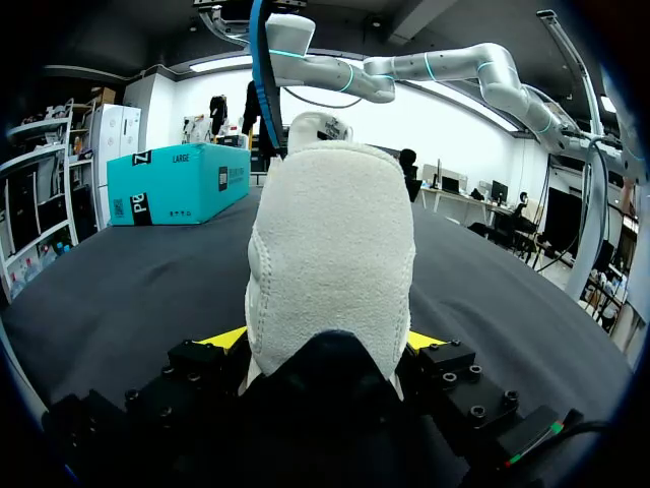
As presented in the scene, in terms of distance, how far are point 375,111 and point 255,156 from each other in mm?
1937

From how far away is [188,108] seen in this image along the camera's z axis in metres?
2.440

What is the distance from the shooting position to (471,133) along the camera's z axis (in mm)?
2855

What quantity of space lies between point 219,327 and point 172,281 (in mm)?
96

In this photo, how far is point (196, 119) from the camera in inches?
99.47

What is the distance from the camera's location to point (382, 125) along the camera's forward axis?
2.850m

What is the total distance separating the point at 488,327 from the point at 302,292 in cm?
19.7

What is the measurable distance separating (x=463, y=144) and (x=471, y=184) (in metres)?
0.780

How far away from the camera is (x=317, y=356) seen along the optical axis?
61 millimetres

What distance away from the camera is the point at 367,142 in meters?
2.956

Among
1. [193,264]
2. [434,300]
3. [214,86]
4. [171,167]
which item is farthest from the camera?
[214,86]

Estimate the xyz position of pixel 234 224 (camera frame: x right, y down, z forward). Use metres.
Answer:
(-0.168, -0.047, 0.378)

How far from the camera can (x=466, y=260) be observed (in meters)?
0.302

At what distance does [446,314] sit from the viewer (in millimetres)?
174

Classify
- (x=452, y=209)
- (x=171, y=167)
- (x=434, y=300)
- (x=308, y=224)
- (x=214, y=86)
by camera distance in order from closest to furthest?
(x=308, y=224) < (x=434, y=300) < (x=171, y=167) < (x=214, y=86) < (x=452, y=209)

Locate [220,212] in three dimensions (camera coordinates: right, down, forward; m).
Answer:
(-0.234, -0.083, 0.448)

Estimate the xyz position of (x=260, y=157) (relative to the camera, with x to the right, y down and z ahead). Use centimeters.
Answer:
(-78.6, -115.3, 243.6)

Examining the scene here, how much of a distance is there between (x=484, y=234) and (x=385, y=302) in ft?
12.330

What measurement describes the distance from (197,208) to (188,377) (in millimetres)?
370

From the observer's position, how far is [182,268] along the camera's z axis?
0.209 m

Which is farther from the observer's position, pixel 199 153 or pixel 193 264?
pixel 199 153

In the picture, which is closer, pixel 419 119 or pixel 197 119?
pixel 197 119

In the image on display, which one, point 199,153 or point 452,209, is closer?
point 199,153
